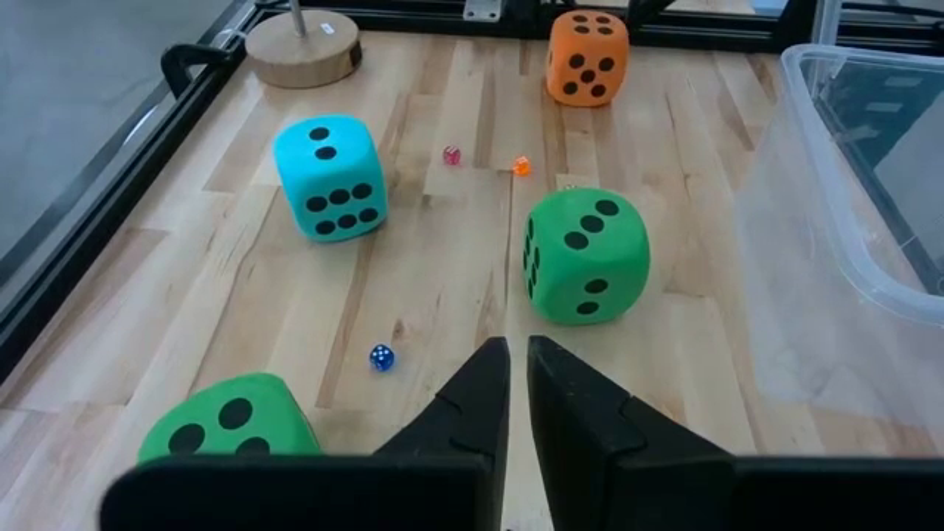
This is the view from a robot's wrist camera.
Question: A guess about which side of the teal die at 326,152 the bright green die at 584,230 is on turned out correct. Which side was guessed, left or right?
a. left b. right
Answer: b

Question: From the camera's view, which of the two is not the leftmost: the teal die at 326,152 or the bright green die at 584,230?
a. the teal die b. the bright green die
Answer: b

